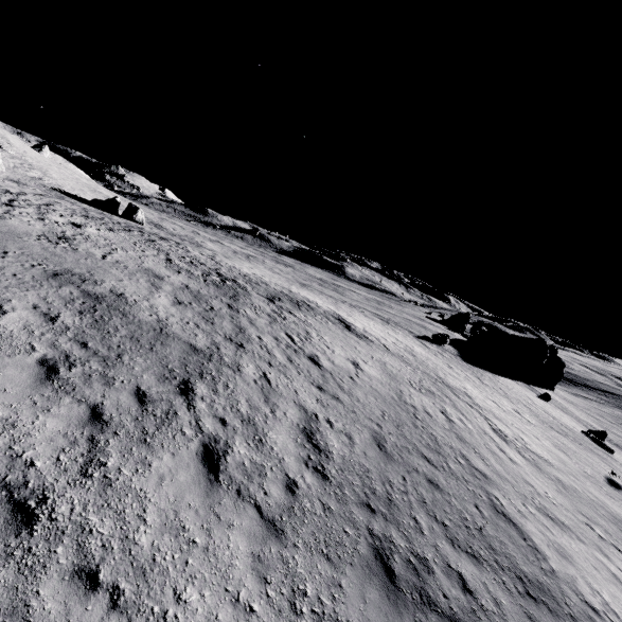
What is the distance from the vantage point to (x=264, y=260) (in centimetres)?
7717

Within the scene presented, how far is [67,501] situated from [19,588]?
1.20 meters

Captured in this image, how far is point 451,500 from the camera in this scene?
984 cm

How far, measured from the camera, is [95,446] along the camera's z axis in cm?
624

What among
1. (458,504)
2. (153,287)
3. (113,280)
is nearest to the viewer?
(458,504)

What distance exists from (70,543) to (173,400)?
373 centimetres

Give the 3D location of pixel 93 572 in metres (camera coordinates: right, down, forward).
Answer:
(-2.97, 3.58, 4.53)

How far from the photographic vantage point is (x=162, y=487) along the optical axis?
20.1ft

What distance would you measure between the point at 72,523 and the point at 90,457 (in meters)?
1.27

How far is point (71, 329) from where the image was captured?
9.09 m

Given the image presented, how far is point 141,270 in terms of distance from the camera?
16600mm

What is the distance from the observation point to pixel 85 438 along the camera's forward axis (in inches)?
248

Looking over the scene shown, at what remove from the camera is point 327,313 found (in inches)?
1091

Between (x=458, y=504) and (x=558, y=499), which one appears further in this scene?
(x=558, y=499)

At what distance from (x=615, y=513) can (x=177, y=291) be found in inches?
930

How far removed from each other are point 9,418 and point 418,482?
32.4 feet

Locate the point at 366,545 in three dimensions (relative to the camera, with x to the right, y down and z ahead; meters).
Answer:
(1.17, 4.98, 7.14)

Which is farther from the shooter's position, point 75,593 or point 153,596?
point 153,596

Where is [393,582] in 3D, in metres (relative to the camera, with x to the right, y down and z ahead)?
(1.63, 5.36, 6.63)

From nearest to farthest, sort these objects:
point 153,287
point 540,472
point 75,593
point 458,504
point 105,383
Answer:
point 75,593, point 105,383, point 458,504, point 153,287, point 540,472

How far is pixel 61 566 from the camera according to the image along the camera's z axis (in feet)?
14.5

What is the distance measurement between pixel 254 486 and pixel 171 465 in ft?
5.89

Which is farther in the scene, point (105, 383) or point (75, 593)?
point (105, 383)
